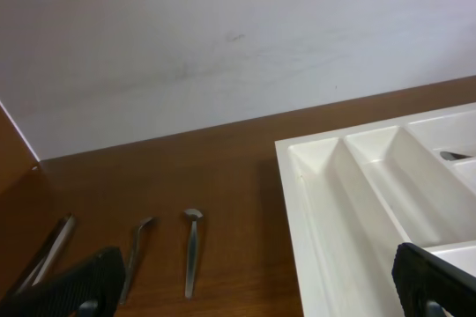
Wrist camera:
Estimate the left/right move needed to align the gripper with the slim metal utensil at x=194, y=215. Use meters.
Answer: 0.090 meters left
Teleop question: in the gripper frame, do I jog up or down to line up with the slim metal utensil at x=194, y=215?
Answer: down
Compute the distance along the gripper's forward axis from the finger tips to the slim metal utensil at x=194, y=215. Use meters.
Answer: approx. 0.244 meters
